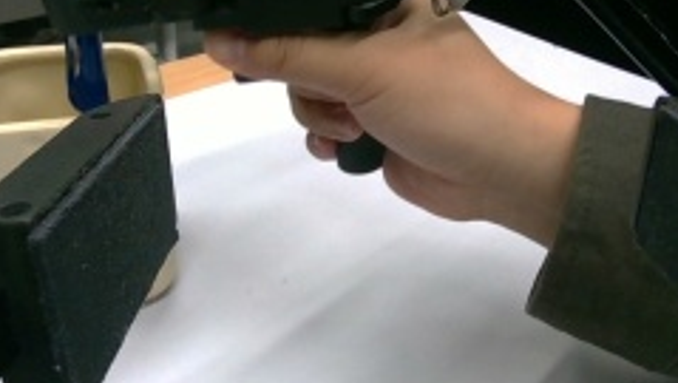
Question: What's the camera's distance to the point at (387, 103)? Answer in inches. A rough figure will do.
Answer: I'd say 9 in.

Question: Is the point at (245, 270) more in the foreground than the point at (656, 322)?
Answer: No.

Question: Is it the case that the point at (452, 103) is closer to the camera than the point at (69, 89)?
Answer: Yes.

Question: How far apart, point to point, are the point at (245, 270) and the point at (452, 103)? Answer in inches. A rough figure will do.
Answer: Just about 7 in.

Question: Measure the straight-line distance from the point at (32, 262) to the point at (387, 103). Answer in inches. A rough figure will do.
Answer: ~6 in

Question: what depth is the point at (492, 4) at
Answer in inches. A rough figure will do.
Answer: Roughly 43 in from the viewpoint.

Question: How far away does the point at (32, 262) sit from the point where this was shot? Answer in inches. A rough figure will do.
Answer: About 3 in from the camera.

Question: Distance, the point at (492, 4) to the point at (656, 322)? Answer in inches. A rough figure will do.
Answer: My estimate is 38 in.

